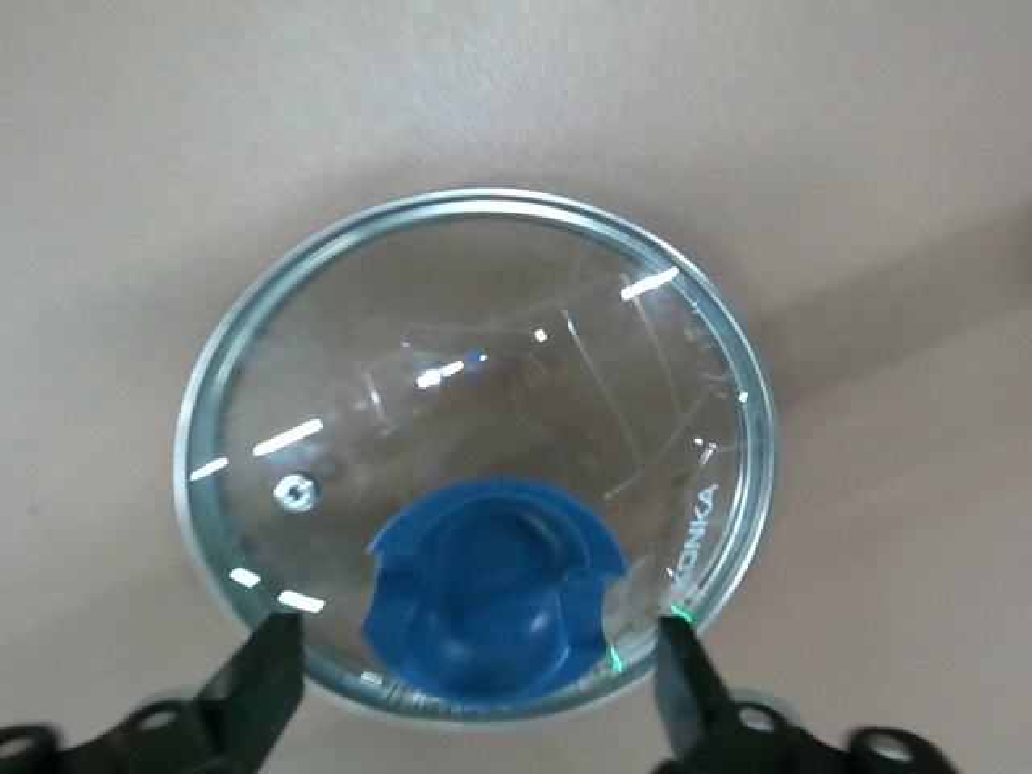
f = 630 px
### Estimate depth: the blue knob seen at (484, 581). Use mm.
~131 millimetres

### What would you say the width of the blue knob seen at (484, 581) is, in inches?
~1.9 inches

